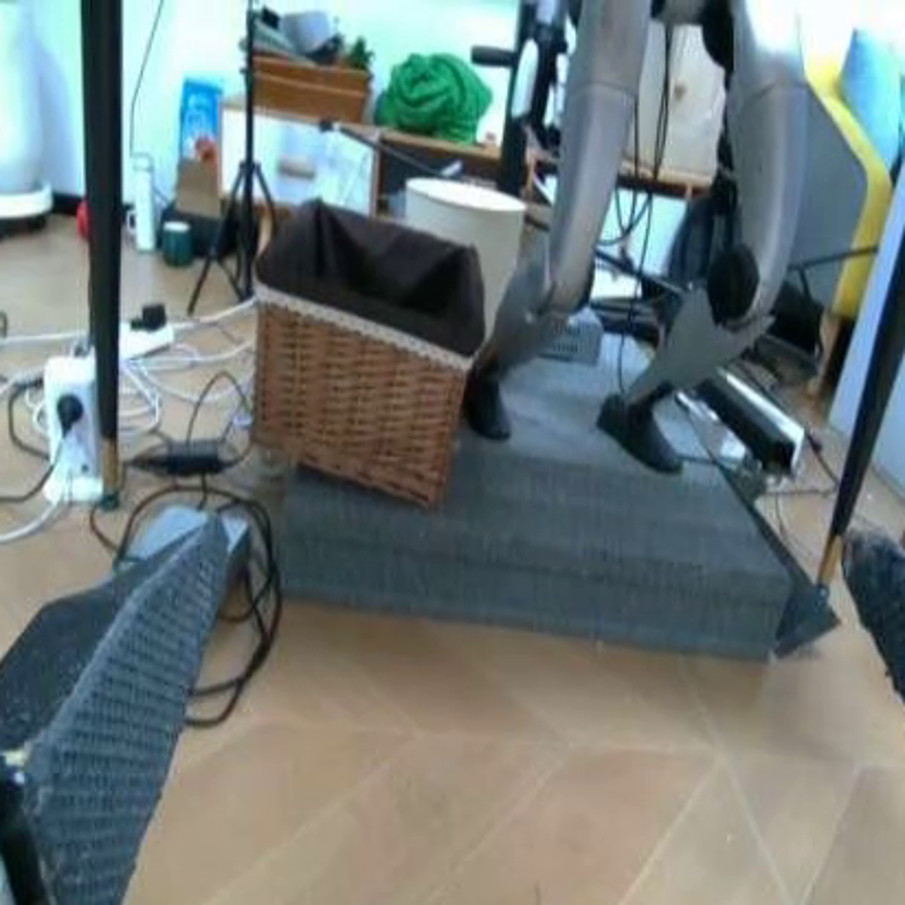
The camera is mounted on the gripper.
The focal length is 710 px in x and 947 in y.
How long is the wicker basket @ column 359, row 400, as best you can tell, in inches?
11.1
